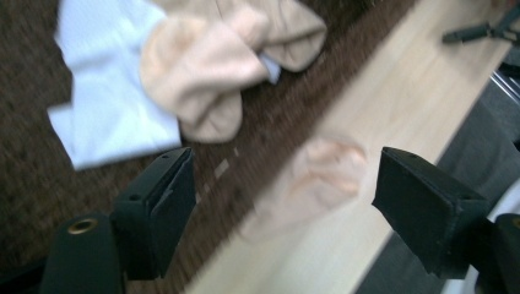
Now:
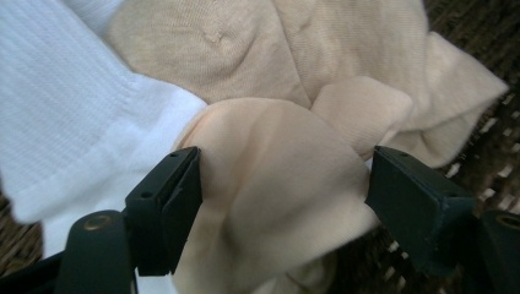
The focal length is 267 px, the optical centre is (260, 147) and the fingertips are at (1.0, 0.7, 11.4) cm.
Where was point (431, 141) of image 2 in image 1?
[291, 52]
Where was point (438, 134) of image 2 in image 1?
[294, 48]
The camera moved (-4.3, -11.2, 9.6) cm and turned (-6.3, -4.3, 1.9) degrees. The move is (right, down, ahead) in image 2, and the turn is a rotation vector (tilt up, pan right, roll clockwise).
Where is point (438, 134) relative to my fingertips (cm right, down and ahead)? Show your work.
Match in image 1: (294, 48)
Lens distortion: small
Without the rotation = (294, 48) rotated by (6.3, 4.3, -1.9) degrees = (313, 10)
Disparity in x = 313 − 438 = -125 px
Pixels from centre = 313 − 260 = 53 px
Depth = (focal length × move right − pixels from centre × move ahead) / disparity = (267 × (-4.3) − 53 × 9.6) / (-125) = (-1148.1 − 508.8) / (-125) = -1656.9 / (-125) = 13.3 cm
Right of the camera = (x − centre x) × depth / focal length = (438 − 260) × 13.3 / 267 = 8.9 cm
Down from the camera = (y − centre y) × depth / focal length = (134 − 147) × 13.3 / 267 = -0.6 cm
Offset = (right, down, depth) − fingertips = (8.9, -0.6, 13.3) − (1.0, 0.7, 11.4) = (7.9, -1.3, 1.9) cm
Would the fingertips close on that exact spot? no
